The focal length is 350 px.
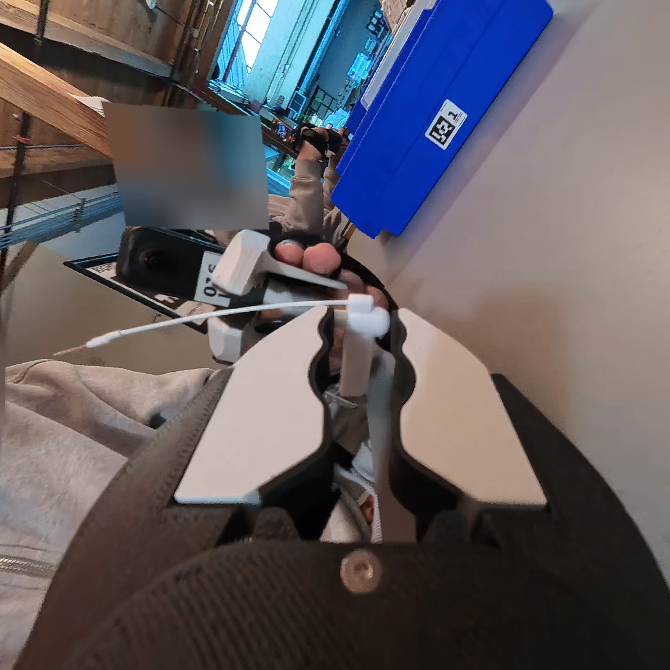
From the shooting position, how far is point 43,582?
0.264 m

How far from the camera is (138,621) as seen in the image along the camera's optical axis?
0.048 m

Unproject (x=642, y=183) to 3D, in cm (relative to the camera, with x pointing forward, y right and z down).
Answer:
(15.1, 14.6, -7.2)

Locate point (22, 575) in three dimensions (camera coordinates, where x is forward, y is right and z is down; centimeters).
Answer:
(26.4, -21.4, 16.6)

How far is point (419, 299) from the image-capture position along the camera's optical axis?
1.034ft

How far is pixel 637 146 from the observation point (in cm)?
16.3

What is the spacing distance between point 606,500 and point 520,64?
17.66 inches

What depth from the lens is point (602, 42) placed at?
23.0 cm

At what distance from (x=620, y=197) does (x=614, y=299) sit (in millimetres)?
59

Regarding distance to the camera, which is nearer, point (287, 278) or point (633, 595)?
point (633, 595)

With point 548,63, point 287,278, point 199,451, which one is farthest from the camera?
point 548,63

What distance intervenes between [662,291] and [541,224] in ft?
0.313

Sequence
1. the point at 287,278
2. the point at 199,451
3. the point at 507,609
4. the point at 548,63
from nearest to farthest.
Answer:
the point at 507,609
the point at 199,451
the point at 287,278
the point at 548,63

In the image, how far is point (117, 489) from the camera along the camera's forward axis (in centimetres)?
6.9

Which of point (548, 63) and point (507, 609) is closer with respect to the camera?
point (507, 609)

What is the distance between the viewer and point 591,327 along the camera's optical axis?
0.473ft

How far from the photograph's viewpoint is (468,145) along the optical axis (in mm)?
376

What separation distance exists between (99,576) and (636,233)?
209 mm

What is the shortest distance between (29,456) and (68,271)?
449.8 cm

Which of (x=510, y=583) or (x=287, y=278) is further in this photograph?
(x=287, y=278)

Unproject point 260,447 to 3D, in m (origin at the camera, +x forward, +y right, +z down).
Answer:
(0.075, -0.015, 0.023)

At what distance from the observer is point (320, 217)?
109.7 centimetres

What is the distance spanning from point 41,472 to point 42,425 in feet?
0.161
